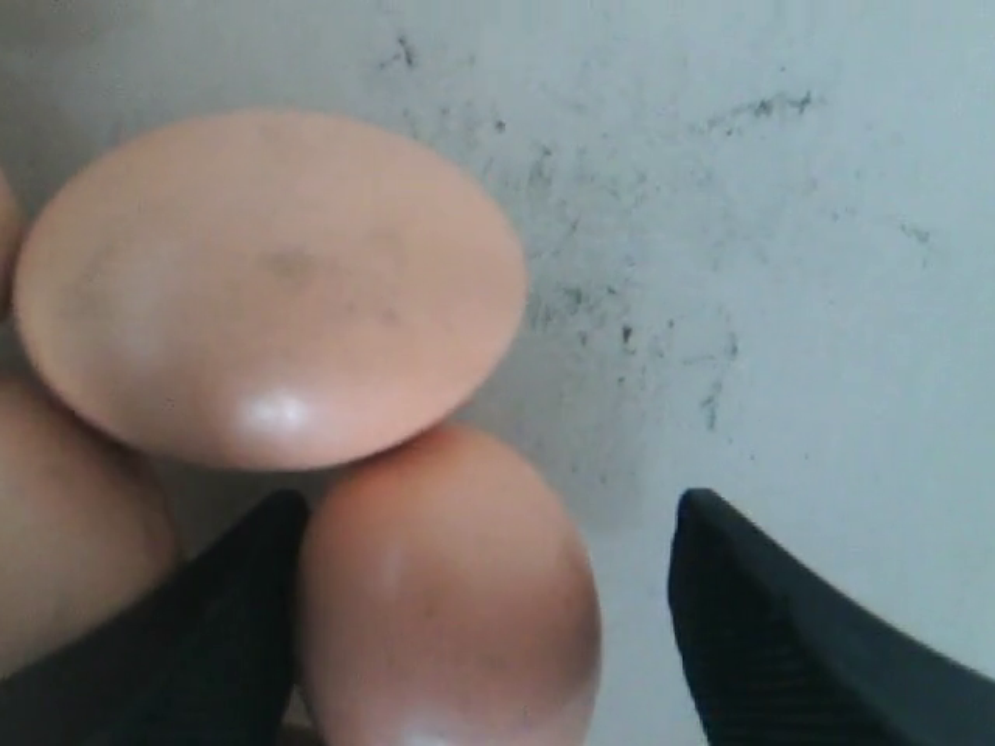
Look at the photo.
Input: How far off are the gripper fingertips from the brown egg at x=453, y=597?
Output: Approx. 3.4 centimeters
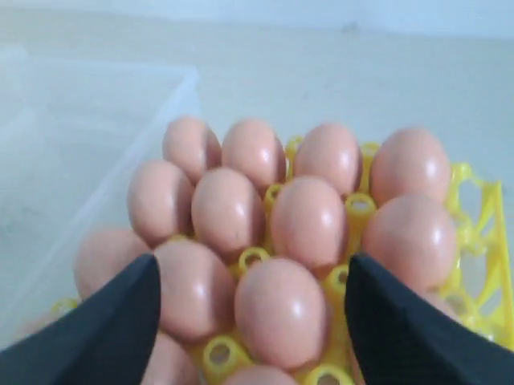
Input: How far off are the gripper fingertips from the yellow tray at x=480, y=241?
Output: Approx. 16.2 centimeters
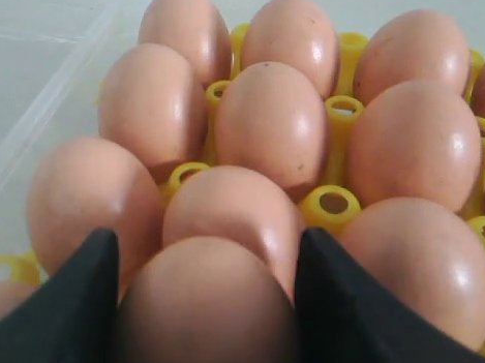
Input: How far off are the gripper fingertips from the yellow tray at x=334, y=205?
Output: Approx. 6.8 centimeters
